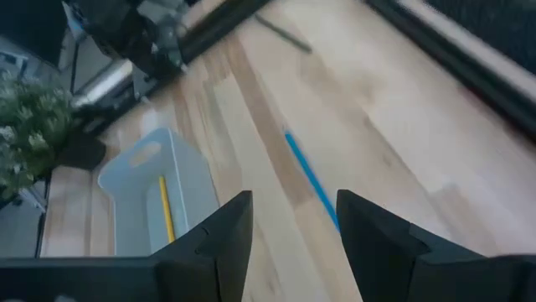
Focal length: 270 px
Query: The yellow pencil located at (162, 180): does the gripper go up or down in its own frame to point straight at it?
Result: down
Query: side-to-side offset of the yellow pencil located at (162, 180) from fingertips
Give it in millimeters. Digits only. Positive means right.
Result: -178
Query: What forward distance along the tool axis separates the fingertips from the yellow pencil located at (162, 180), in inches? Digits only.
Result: 11.2
